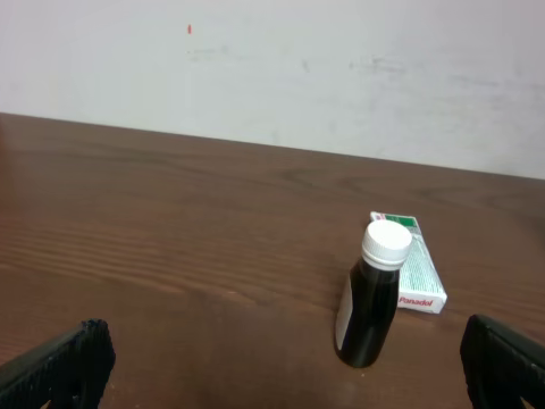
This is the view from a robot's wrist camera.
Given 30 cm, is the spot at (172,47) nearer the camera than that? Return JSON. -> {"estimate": false}
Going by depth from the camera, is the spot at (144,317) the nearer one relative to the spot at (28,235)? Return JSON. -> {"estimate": true}
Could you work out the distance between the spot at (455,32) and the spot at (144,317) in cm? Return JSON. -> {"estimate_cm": 52.0}
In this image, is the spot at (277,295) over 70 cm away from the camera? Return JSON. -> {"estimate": false}
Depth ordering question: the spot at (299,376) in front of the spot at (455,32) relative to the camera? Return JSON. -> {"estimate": true}
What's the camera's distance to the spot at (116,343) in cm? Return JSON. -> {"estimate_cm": 28.0}
